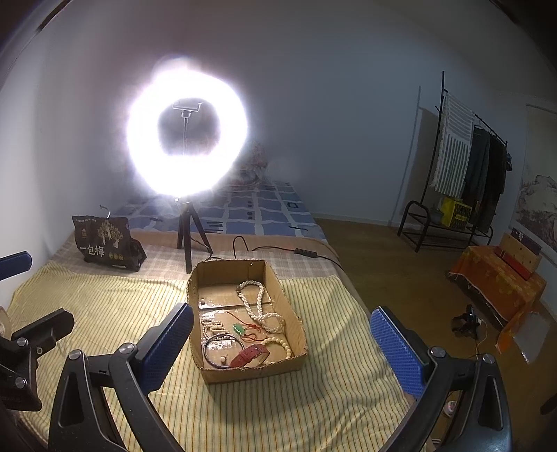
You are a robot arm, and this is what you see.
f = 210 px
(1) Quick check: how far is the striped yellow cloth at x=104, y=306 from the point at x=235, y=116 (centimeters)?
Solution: 51.6cm.
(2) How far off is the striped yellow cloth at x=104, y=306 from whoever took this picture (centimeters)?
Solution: 34.3cm.
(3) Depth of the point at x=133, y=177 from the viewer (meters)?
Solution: 0.999m.
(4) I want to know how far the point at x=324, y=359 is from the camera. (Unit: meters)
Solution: 0.339m.
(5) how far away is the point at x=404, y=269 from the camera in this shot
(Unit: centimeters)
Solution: 134.4cm.
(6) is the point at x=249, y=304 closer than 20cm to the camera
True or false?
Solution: False.
